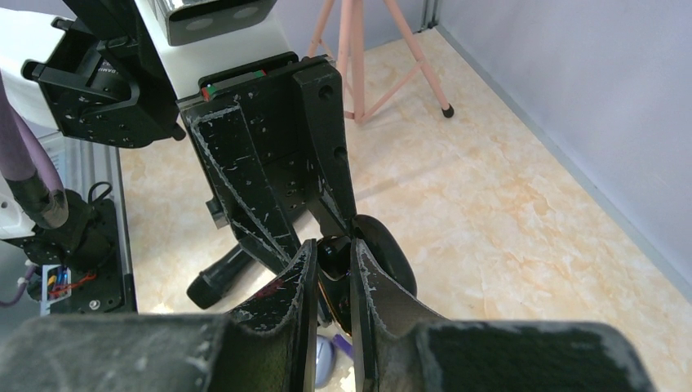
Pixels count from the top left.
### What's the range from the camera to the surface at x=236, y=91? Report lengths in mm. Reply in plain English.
Relative to the camera, the surface at x=236, y=91 sits at a depth of 154mm.

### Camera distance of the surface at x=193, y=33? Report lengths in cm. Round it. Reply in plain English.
The surface at x=193, y=33 has a depth from the camera of 14cm.

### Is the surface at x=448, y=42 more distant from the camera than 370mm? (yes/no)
Yes.

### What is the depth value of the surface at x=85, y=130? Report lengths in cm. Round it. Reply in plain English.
In camera coordinates, the surface at x=85, y=130 has a depth of 24cm.

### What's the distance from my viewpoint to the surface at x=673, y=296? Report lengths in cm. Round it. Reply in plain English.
Along the camera's viewing axis, the surface at x=673, y=296 is 47cm out.

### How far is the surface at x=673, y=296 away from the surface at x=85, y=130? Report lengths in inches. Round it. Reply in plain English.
distance from the surface at x=673, y=296 to the surface at x=85, y=130 is roughly 27in

